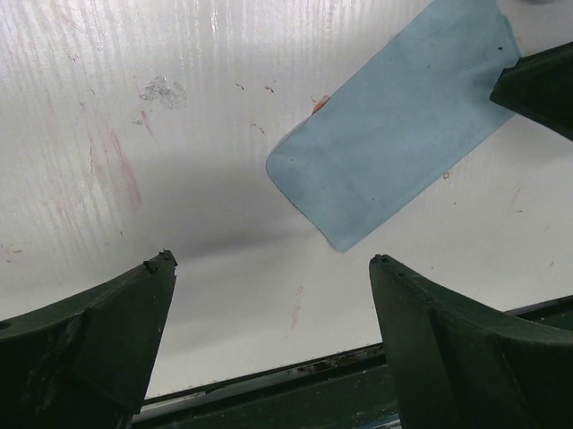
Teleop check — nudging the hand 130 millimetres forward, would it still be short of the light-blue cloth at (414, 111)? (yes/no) no
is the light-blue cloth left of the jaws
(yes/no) no
